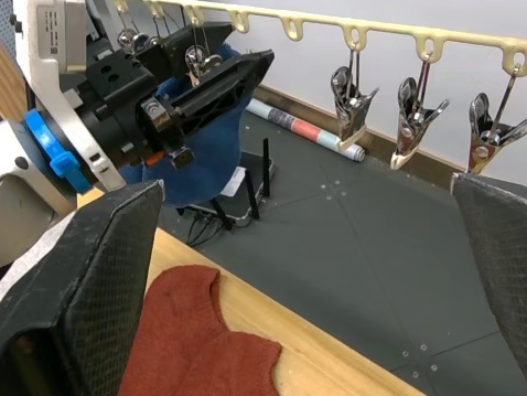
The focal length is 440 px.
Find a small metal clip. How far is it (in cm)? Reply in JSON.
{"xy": [495, 138], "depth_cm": 20.3}
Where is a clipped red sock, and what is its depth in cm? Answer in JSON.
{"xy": [181, 320], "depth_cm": 37.1}
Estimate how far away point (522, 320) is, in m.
0.077
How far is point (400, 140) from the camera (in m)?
0.227
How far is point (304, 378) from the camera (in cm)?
33.7
